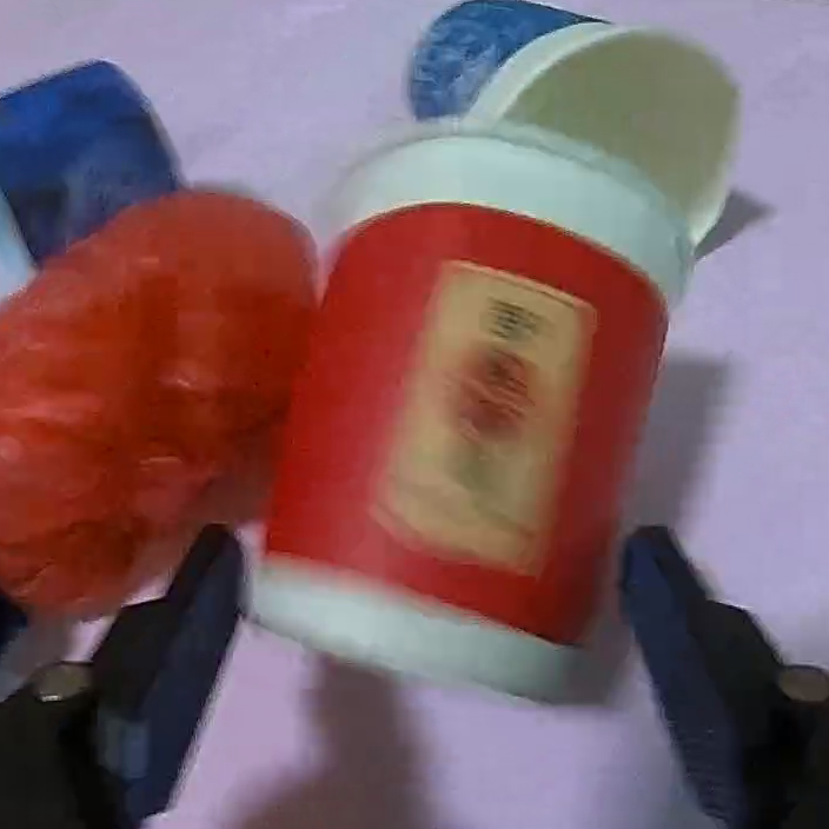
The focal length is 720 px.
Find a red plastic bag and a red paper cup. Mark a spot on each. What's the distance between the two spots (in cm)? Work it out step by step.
Red plastic bag: pixel (131, 382), depth ~ 12.4 cm
Red paper cup: pixel (471, 397), depth ~ 9.9 cm
Difference in the image plane ~ 6.0 cm
Depth difference = 12.4 - 9.9 = 2.5 cm
Straight-line distance = sqrt(difference in the image plane**2 + depth difference**2) = sqrt(6.0**2 + 2.5**2) = 6.5 cm
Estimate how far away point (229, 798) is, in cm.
11.6
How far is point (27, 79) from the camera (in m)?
0.366
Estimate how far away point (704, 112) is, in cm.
15.8
